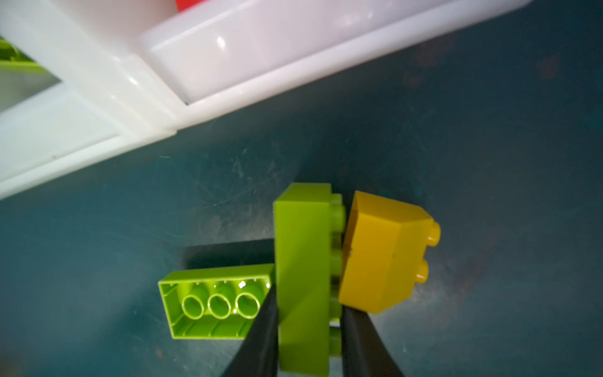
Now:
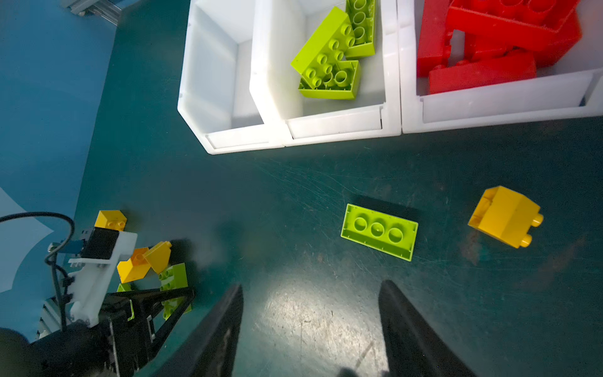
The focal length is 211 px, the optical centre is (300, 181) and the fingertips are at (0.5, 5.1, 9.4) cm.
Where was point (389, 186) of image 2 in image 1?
[217, 219]
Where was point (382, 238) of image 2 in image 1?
[231, 315]
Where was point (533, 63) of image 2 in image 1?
out of view
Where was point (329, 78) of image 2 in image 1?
out of view
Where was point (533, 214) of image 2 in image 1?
[427, 229]
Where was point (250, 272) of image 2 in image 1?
out of view
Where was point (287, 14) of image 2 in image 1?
out of view
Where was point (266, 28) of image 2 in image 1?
out of view
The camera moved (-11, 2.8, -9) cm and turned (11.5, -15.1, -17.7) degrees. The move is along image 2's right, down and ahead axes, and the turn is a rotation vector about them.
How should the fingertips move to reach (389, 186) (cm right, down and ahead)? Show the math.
In image 1: (217, 219)
Lens distortion: small
Without the rotation = (217, 219) rotated by (-11.5, 15.1, 17.7) degrees = (260, 241)
Parallax in x = 260 - 389 = -129 px
Pixels from centre = 260 - 300 = -40 px
Depth = (focal length * move right - pixels from centre * move ahead) / parallax = (211 * (-11) - (-40) * (-9)) / (-129) = (-2321 - 360) / (-129) = -2681 / (-129) = 20.8 cm
Right of the camera = (x - centre x) * depth / focal length = (389 - 300) * 20.8 / 211 = 8.8 cm
Down from the camera = (y - centre y) * depth / focal length = (186 - 181) * 20.8 / 211 = 0.5 cm
From the fingertips = (right, down, depth) - fingertips = (8.8, 0.5, 20.8) - (0.5, 5.1, 9.4) = (8.3, -4.6, 11.4) cm
Is that point where the fingertips would close? no
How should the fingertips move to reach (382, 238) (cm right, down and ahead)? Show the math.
In image 1: (231, 315)
Lens distortion: small
Without the rotation = (231, 315) rotated by (-11.5, 15.1, 17.7) degrees = (237, 346)
Parallax in x = 237 - 382 = -145 px
Pixels from centre = 237 - 300 = -63 px
Depth = (focal length * move right - pixels from centre * move ahead) / parallax = (211 * (-11) - (-63) * (-9)) / (-145) = (-2321 - 567) / (-145) = -2888 / (-145) = 19.9 cm
Right of the camera: about 7.8 cm
Down from the camera: about 5.0 cm
From the fingertips = (right, down, depth) - fingertips = (7.8, 5.0, 19.9) - (0.5, 5.1, 9.4) = (7.3, -0.1, 10.5) cm
Is that point where the fingertips would close? no
